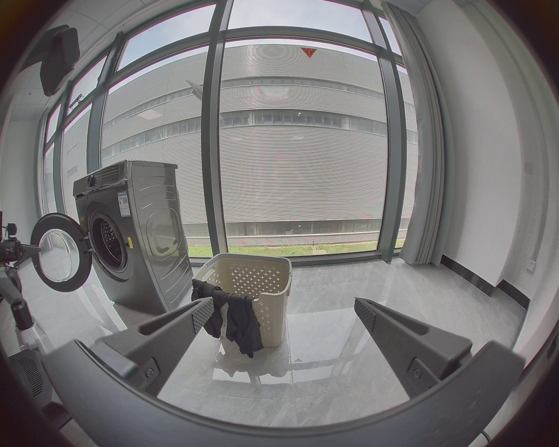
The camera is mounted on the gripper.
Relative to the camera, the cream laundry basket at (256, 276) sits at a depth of 749 mm.
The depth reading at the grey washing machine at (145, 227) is 569 mm.
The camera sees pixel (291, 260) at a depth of 1276 mm.
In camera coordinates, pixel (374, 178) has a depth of 1166 mm.
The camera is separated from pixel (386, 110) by 984 mm.
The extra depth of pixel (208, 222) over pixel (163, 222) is 336 mm.
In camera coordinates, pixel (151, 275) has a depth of 580 mm.
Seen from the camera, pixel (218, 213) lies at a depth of 1099 mm.
